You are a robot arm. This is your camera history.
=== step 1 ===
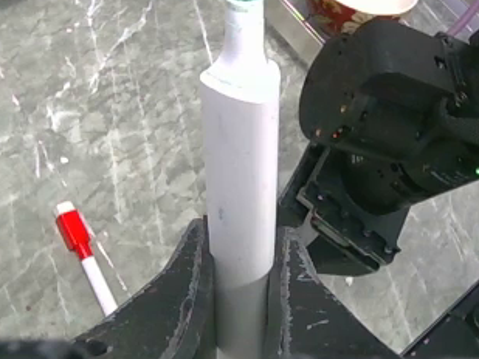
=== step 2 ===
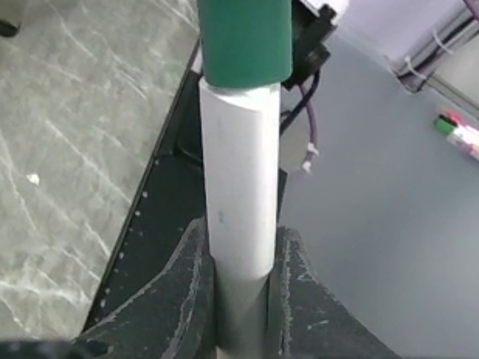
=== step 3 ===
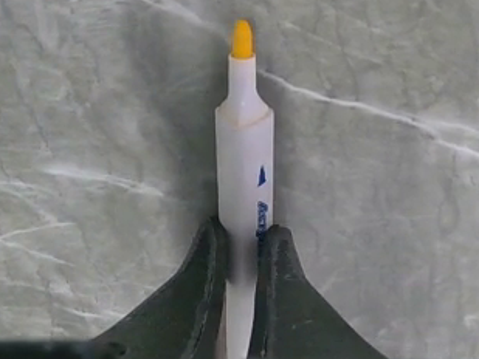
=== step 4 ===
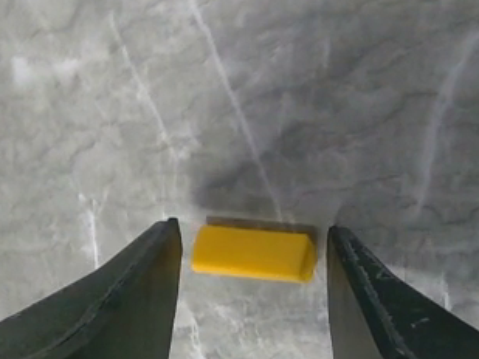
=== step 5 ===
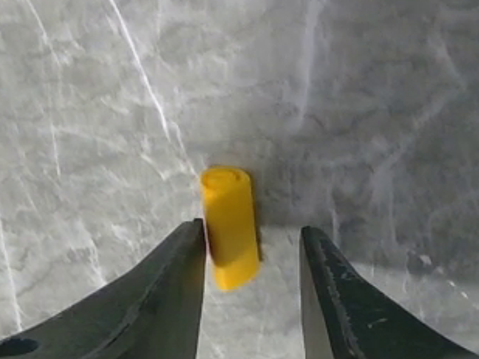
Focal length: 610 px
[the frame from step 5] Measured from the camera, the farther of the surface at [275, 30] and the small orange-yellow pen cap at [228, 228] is the small orange-yellow pen cap at [228, 228].
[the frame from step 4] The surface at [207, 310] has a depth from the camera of 18.4 cm.
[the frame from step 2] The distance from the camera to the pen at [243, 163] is 10.0 cm.
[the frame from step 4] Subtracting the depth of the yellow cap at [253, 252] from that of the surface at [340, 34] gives -2.9 cm.
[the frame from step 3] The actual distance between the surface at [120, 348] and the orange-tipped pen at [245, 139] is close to 6.3 cm.
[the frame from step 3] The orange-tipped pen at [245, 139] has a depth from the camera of 13.0 cm.
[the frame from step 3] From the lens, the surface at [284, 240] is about 13.1 cm away.
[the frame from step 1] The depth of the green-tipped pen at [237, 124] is 9.3 cm.
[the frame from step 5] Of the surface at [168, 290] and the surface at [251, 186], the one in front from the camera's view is the surface at [168, 290].
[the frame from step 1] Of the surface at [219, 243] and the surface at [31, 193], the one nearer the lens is the surface at [219, 243].
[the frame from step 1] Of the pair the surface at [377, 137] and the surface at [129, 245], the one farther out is the surface at [129, 245].
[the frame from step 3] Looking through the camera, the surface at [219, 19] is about 12.4 cm away.
